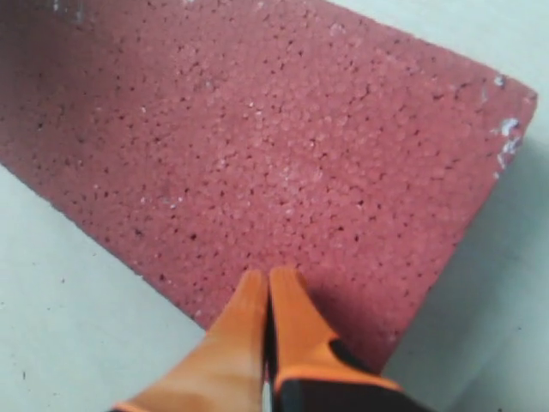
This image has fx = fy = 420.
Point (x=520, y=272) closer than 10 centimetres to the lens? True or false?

False

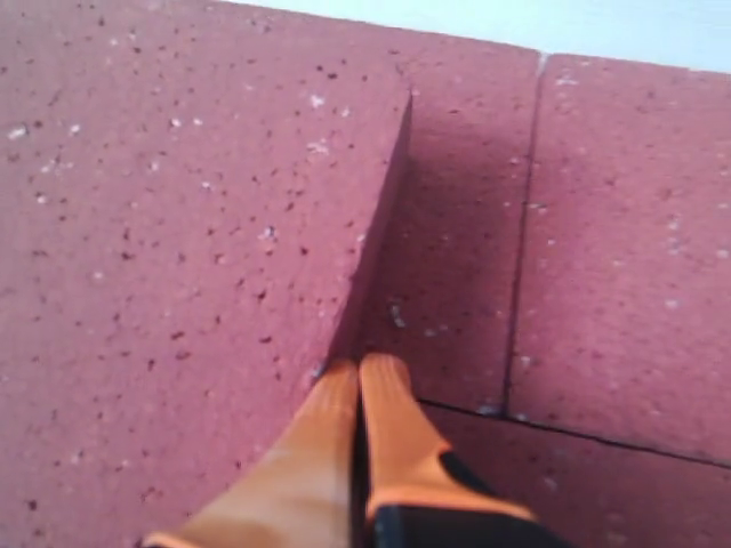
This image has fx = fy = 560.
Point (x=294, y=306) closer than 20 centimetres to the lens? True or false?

True

